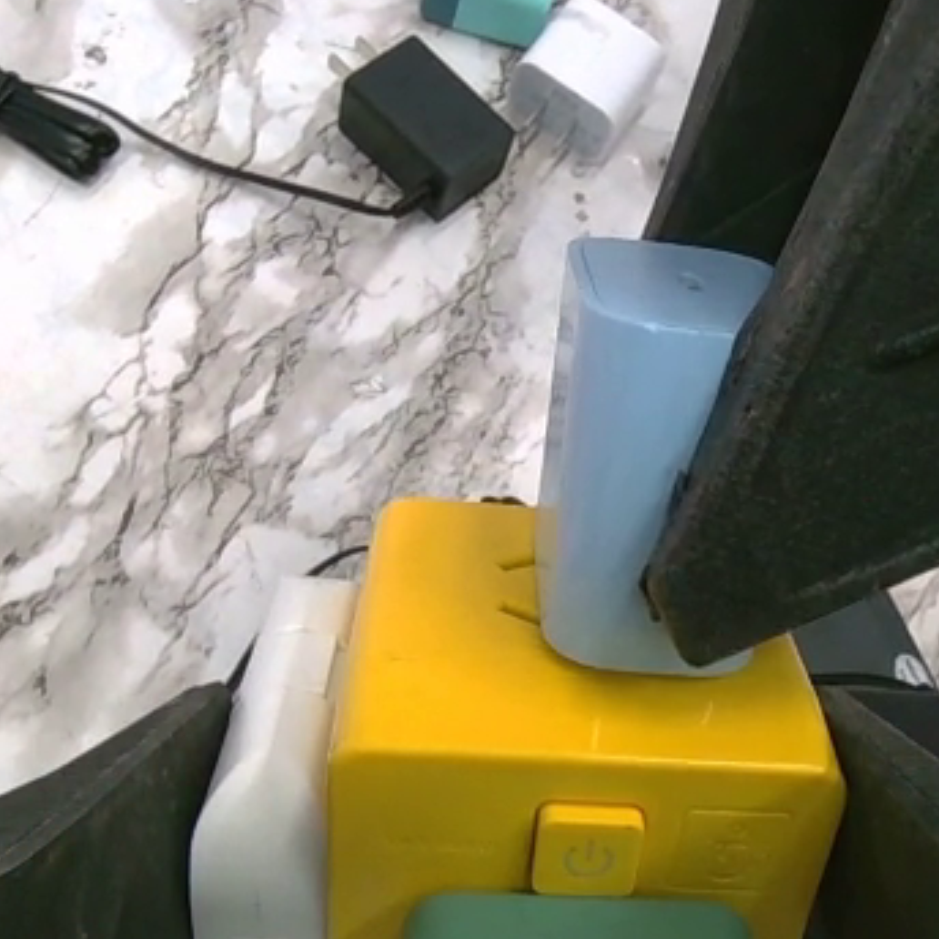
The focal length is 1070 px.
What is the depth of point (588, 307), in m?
0.108
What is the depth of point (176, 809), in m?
0.127
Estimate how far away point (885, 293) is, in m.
0.100
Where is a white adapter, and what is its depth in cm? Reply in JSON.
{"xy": [585, 77], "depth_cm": 37.1}
